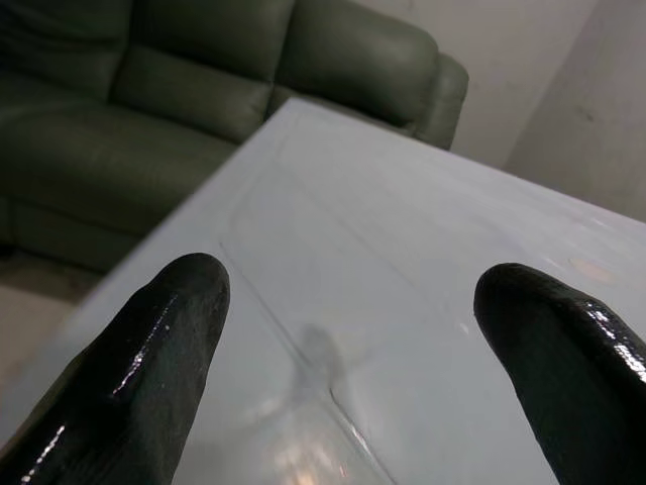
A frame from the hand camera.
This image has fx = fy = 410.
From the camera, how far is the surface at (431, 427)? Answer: About 170 millimeters.
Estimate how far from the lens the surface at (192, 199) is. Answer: About 276 millimeters.
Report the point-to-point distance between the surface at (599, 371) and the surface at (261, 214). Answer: About 247 millimeters.
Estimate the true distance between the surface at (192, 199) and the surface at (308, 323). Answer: About 130 millimeters.
